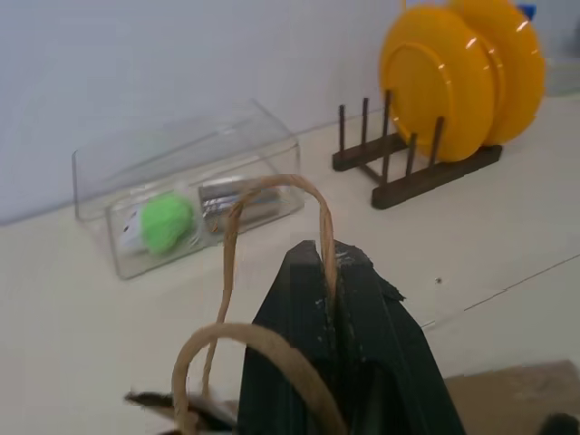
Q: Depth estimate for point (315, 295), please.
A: The distance between the lens and point (315, 295) is 6.8 cm.
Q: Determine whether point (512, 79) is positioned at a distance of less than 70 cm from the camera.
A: yes
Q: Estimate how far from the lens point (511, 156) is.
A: The depth of point (511, 156) is 47.1 cm.
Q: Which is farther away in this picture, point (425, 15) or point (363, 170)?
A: Of point (425, 15) and point (363, 170), the one sitting further away is point (363, 170).
